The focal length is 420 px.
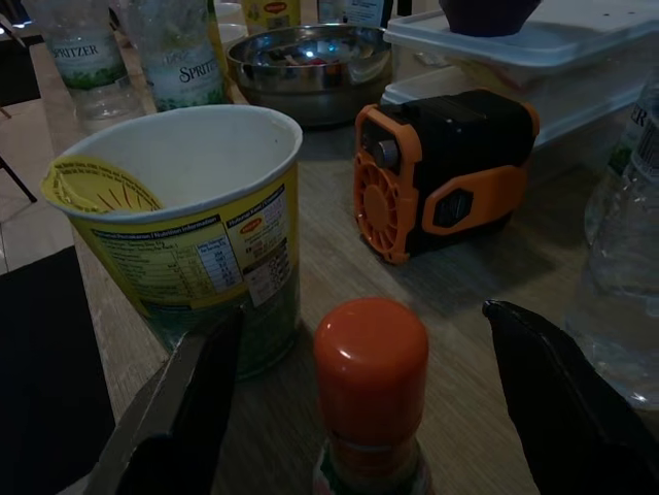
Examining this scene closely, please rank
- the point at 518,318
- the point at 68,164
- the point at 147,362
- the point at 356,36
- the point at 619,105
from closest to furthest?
the point at 518,318 < the point at 68,164 < the point at 147,362 < the point at 619,105 < the point at 356,36

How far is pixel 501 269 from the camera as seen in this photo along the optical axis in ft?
0.800

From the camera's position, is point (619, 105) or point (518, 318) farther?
point (619, 105)

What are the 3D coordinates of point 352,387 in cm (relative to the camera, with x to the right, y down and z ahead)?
(0.5, 3.2, 9.2)

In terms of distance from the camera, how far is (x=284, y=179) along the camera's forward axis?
0.143m

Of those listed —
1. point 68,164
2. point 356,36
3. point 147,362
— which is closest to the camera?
point 68,164

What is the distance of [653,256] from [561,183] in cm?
18.4

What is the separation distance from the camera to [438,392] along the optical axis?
18.1 centimetres

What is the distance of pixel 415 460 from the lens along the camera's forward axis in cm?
11.9

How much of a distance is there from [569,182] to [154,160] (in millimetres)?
288

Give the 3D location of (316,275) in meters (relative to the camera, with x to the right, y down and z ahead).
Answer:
(-0.008, 0.020, 0.251)

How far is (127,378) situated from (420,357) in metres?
0.167

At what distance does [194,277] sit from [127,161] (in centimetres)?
7.1

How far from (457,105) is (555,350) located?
180 millimetres

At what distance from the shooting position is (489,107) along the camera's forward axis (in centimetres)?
22.5

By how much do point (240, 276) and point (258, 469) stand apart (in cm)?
7.7

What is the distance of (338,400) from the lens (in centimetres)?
9.7

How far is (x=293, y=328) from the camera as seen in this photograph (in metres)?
0.201

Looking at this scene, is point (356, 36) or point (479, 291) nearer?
point (479, 291)

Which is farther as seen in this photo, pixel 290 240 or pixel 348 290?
pixel 348 290

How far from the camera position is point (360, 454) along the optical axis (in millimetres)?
105

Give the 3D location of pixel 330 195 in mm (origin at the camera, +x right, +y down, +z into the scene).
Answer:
(0, -36, 322)

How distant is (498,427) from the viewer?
6.54 inches
